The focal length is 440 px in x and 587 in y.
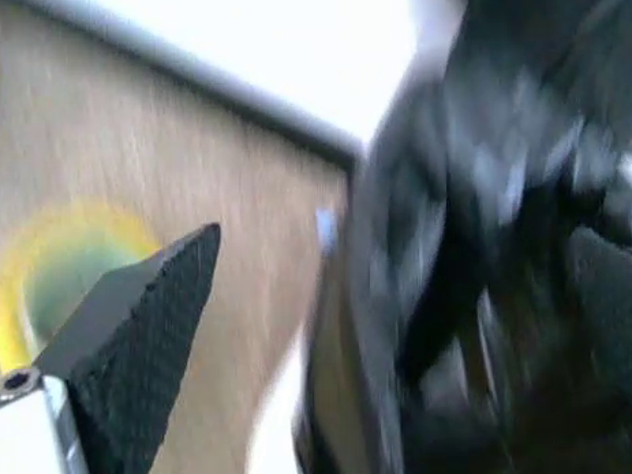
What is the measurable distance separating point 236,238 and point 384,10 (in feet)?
0.724

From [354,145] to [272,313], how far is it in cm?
18.5

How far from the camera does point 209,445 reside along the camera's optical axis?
0.374 meters

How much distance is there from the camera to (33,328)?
33.6cm

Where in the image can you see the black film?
(496, 320)

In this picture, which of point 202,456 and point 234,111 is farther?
point 234,111

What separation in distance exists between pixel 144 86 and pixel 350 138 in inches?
8.69

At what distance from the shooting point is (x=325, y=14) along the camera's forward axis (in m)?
0.440

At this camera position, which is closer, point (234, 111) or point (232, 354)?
point (232, 354)

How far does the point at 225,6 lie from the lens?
0.449m

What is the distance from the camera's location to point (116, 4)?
0.446 meters

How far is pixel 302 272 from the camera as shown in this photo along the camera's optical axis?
46.2 cm

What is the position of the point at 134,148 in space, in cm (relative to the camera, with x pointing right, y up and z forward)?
(-17.0, 6.2, 43.3)

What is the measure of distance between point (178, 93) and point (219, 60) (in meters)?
0.049

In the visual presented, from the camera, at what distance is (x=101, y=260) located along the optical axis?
38.0 cm

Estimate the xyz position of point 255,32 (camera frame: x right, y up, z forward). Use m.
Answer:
(-0.061, 0.157, 0.462)

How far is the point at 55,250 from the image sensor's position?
365 millimetres
